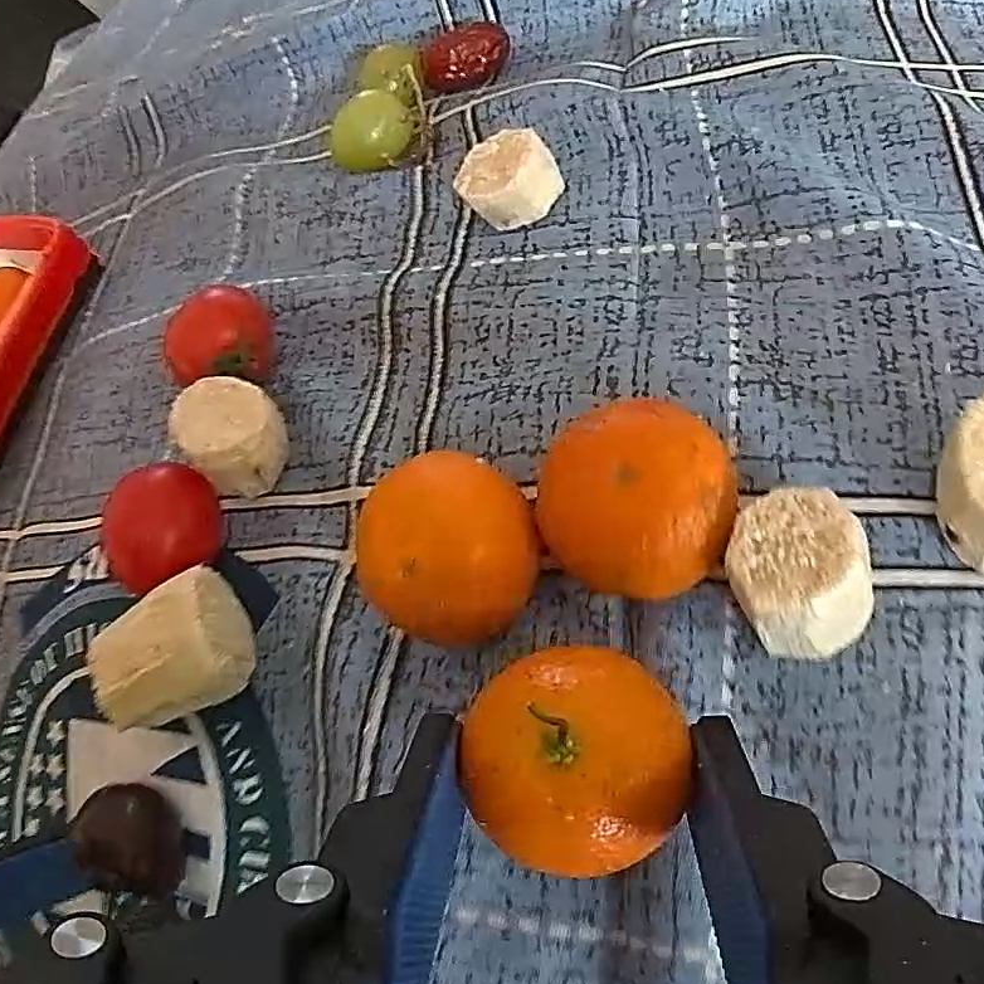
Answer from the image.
(1) Depth to the stemmed orange mandarin, please. Reply in plain English.
Solution: Maybe 0.102 m.
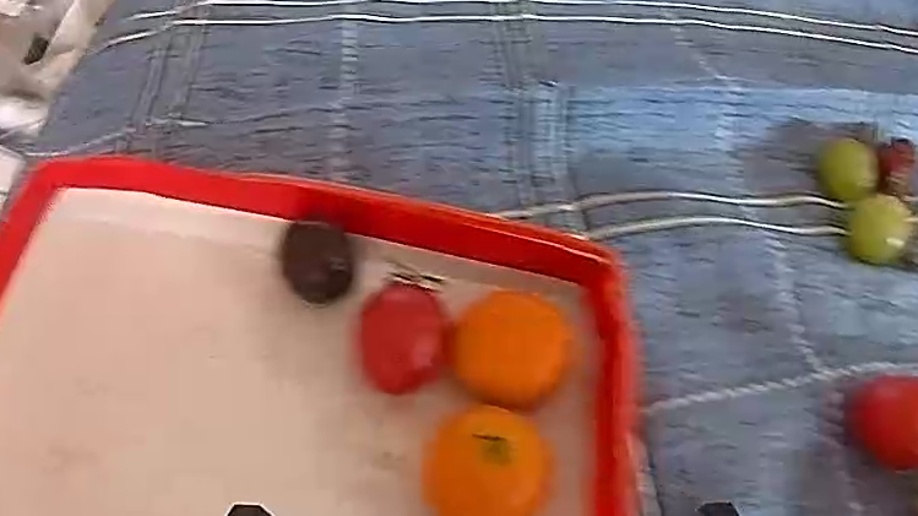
(2) Depth to the dark plum, please. Reply in plain English.
Solution: Maybe 0.226 m.
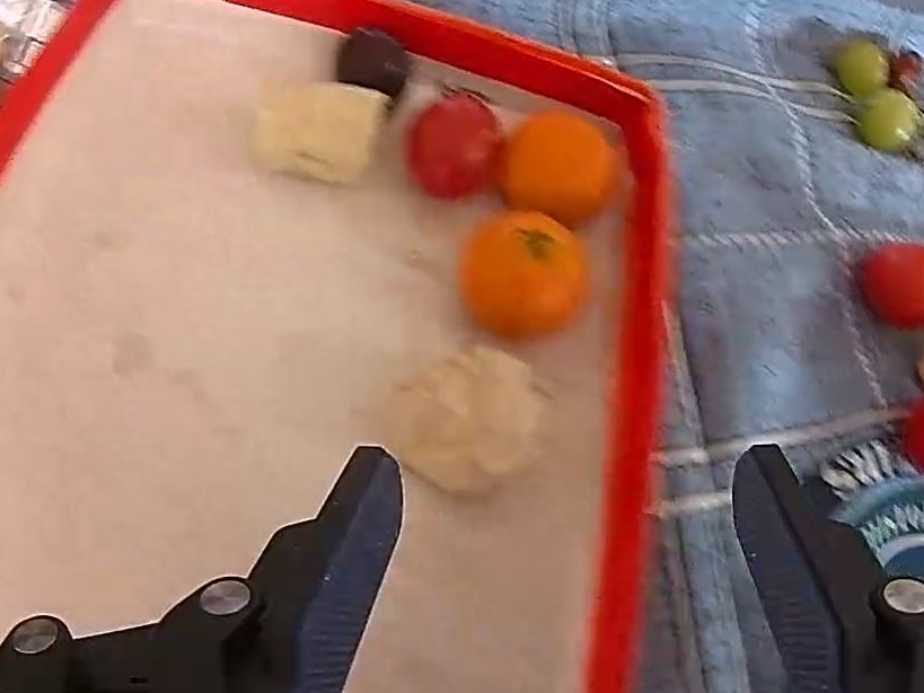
(3) Depth to the dark plum, please. Reply in plain English.
Solution: Maybe 0.204 m.
